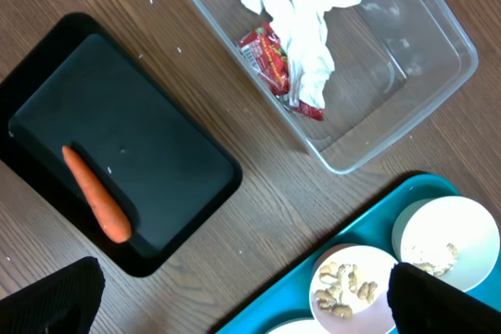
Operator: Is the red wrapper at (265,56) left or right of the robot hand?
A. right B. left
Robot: A. right
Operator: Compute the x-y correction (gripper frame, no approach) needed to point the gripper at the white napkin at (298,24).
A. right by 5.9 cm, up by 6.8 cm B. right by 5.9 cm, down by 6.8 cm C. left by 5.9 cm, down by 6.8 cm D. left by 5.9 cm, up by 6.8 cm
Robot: A. right by 5.9 cm, up by 6.8 cm
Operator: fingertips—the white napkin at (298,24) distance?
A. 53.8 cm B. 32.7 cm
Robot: B. 32.7 cm
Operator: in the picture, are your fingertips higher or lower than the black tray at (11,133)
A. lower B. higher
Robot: A. lower
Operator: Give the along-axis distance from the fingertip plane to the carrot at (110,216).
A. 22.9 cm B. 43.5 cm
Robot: A. 22.9 cm
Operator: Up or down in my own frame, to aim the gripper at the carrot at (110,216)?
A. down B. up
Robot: A. down
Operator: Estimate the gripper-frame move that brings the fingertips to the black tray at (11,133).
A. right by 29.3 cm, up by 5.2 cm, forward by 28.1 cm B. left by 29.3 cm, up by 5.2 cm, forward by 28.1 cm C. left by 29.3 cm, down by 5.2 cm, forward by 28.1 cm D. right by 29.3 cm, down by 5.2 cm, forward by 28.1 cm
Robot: C. left by 29.3 cm, down by 5.2 cm, forward by 28.1 cm
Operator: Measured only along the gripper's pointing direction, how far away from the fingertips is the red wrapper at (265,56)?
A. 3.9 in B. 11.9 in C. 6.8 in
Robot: B. 11.9 in
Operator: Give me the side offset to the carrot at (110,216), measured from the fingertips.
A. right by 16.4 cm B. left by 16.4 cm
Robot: B. left by 16.4 cm
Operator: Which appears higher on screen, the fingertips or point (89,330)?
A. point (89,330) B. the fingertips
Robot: B. the fingertips
